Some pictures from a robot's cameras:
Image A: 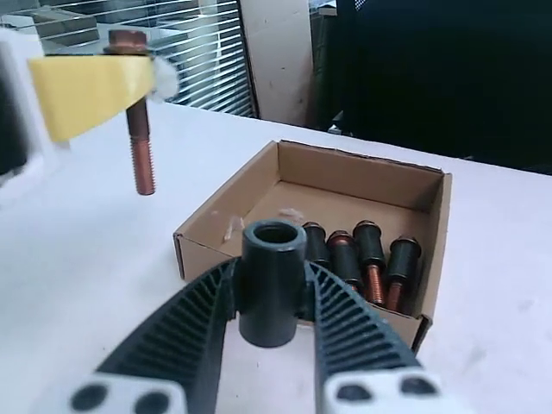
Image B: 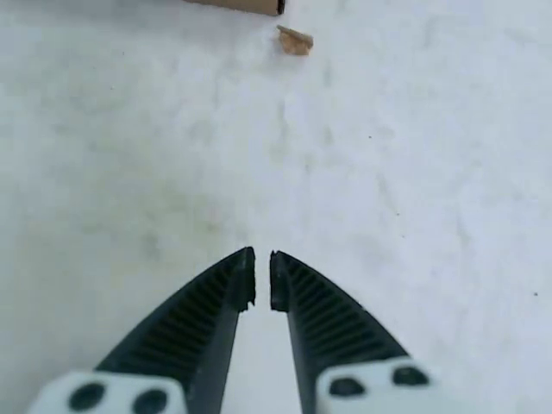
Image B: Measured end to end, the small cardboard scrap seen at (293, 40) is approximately 1.8 centimetres.
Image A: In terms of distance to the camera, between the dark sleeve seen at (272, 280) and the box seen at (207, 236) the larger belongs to the box.
